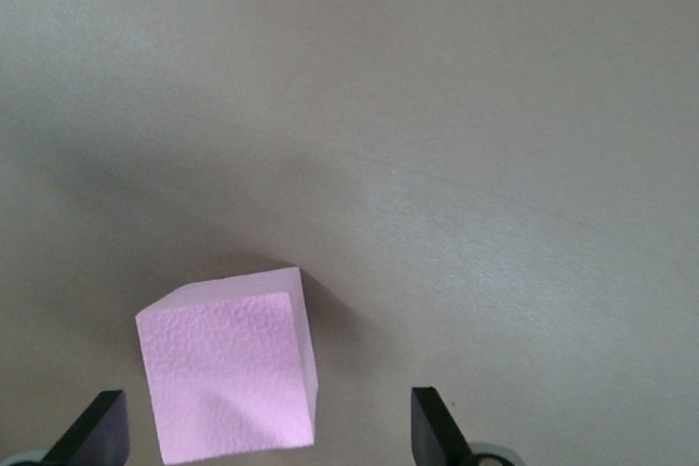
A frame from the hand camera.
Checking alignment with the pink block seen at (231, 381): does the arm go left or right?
The answer is left.
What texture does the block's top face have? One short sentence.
It has a bumpy, dimpled texture like foam.
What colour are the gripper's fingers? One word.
Black
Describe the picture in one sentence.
A pink block sits on a plain greyish-beige surface, between the two dark fingers of a gripper at the bottom edge.
